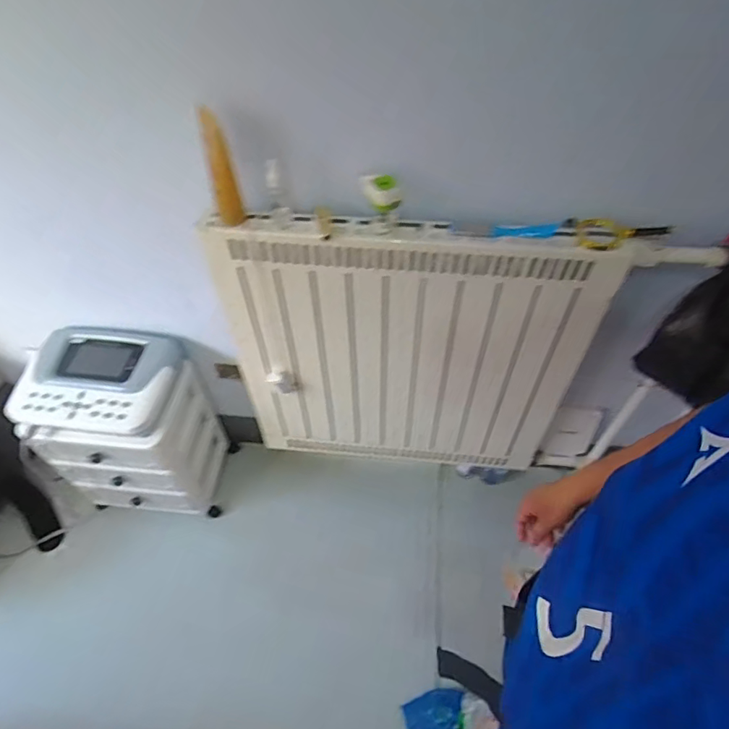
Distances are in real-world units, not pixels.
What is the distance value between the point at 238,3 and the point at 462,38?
0.332m

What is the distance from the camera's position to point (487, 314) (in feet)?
3.159

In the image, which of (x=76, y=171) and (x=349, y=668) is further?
(x=349, y=668)

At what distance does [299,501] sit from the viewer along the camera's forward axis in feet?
4.926

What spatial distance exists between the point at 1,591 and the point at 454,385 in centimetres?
134.3

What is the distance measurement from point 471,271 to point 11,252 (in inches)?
40.64

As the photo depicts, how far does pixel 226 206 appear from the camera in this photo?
83.0 centimetres

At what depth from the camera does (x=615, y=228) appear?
83.2cm

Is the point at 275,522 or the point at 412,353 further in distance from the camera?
the point at 275,522

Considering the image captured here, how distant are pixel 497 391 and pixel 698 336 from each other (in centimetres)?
42.0

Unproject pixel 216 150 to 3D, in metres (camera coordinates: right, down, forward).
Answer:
(-0.224, -0.323, 0.755)

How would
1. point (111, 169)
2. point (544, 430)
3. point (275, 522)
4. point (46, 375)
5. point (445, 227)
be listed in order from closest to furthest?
point (445, 227)
point (111, 169)
point (46, 375)
point (544, 430)
point (275, 522)

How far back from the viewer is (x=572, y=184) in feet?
2.360

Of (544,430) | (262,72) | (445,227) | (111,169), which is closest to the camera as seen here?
(262,72)

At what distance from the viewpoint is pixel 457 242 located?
83.5cm

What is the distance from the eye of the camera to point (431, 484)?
152.2 cm

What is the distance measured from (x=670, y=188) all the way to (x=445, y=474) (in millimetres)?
1017

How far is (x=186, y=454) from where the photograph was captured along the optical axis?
1.303 meters

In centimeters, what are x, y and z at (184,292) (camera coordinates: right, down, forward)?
(-42.4, -16.9, 117.4)

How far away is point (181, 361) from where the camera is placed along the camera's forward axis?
1.283 metres

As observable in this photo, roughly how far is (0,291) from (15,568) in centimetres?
77.1

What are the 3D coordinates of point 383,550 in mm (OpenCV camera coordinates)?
(55, 536, 1444)

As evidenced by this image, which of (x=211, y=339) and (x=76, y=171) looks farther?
(x=211, y=339)
